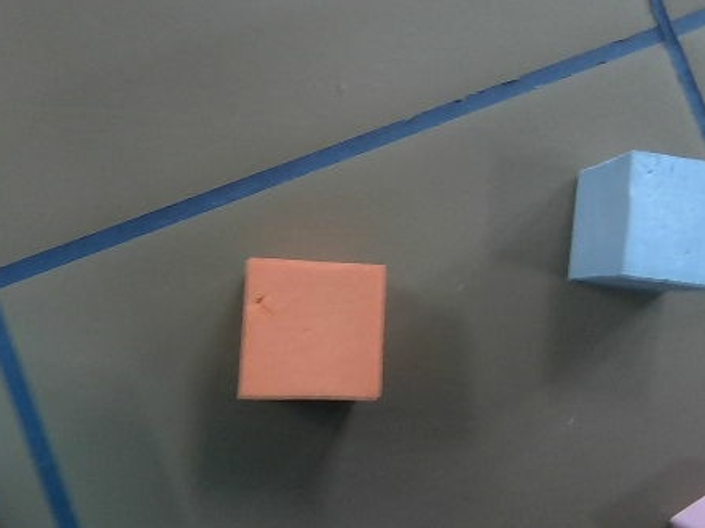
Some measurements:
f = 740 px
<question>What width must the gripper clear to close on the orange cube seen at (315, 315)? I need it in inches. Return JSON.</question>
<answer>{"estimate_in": 2.5}</answer>
